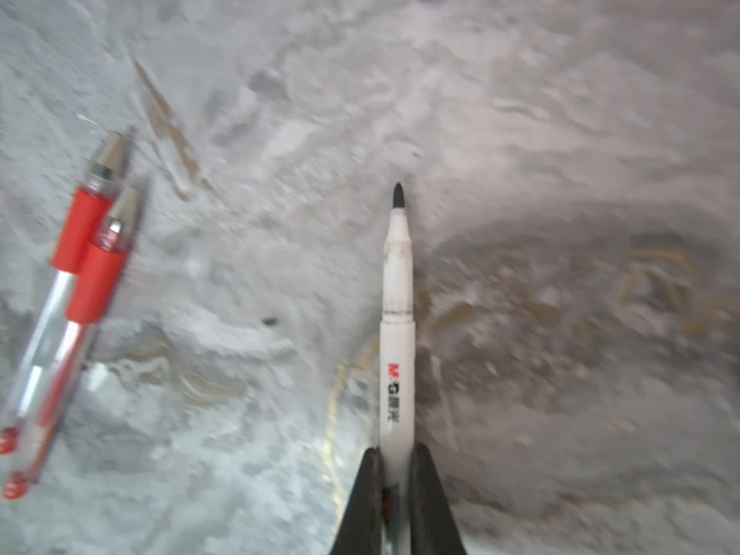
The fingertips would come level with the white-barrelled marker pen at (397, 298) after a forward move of 13 mm.
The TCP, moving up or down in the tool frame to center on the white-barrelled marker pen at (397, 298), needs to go 46 mm up.
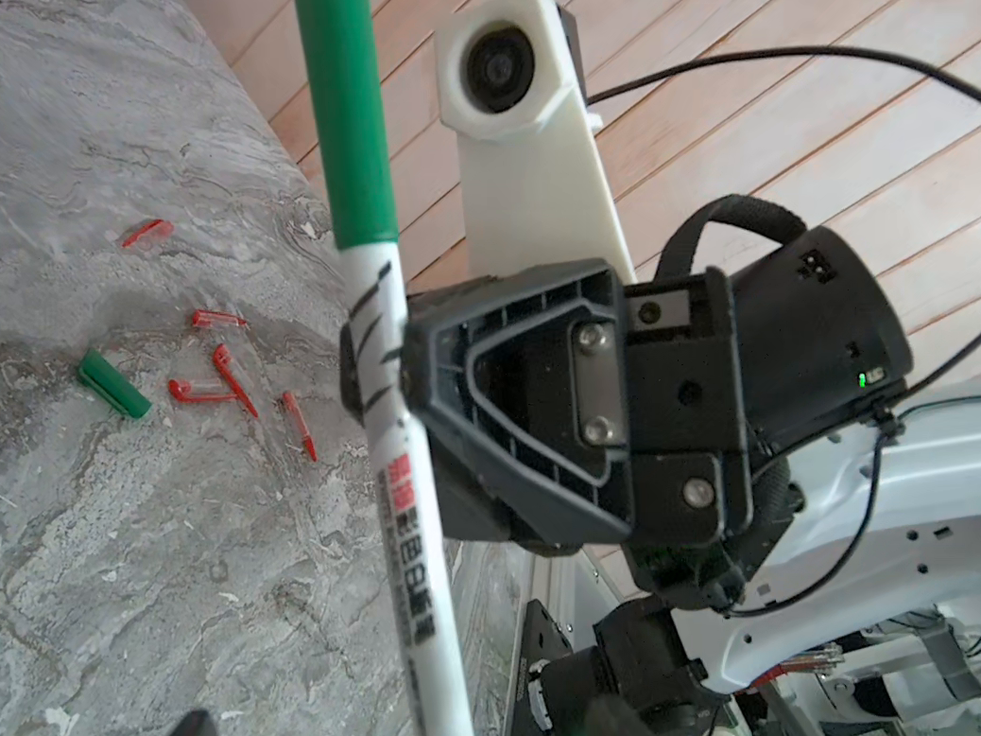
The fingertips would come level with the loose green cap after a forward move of 229 mm.
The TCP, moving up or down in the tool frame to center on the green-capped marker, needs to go 18 mm up.
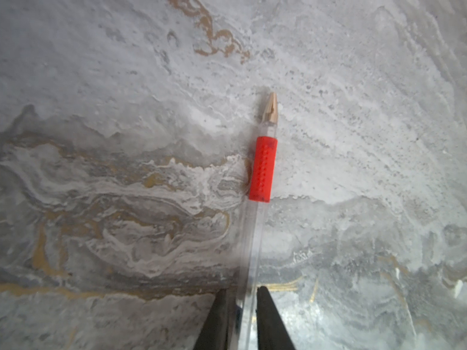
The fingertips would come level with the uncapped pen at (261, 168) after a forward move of 26 mm.
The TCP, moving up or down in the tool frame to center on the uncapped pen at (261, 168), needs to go 50 mm up.
